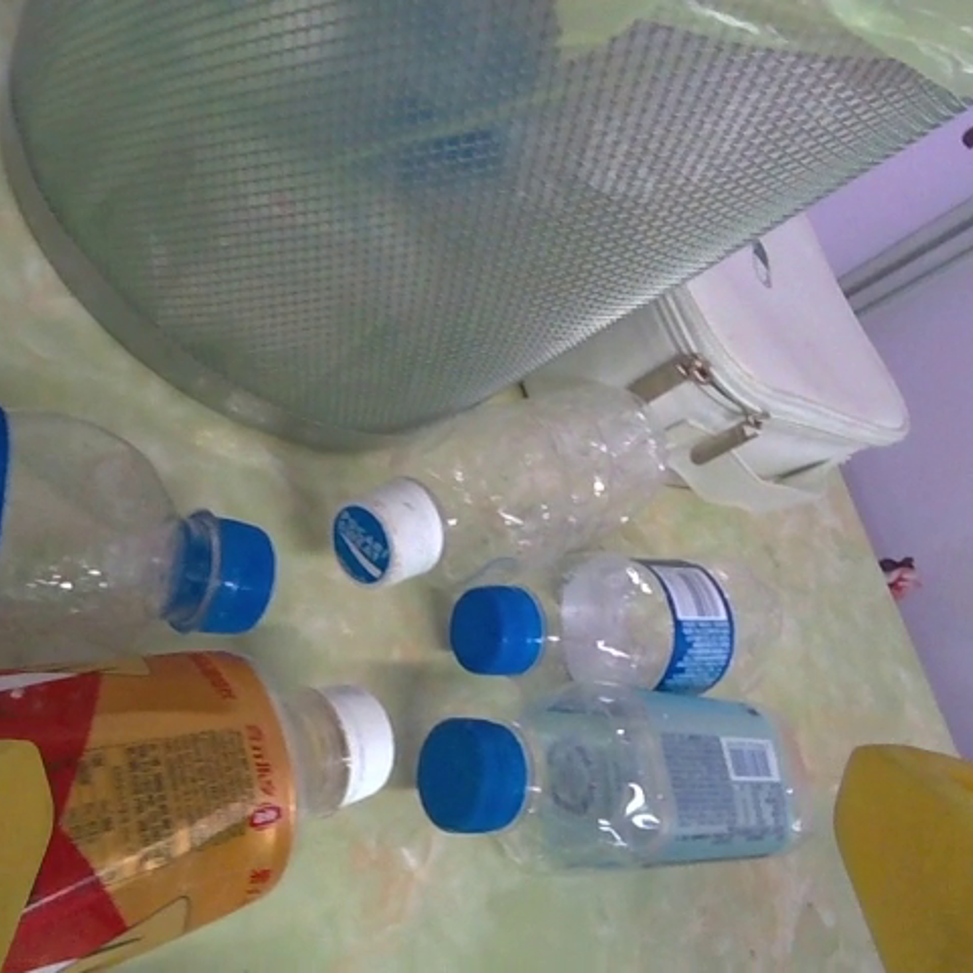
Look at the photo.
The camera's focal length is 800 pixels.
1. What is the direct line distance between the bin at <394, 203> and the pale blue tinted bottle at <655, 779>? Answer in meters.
0.186 meters
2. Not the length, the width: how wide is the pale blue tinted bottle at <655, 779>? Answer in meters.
0.052 meters
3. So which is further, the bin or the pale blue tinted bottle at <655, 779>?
the pale blue tinted bottle
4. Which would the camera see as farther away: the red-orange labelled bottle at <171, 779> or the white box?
the white box
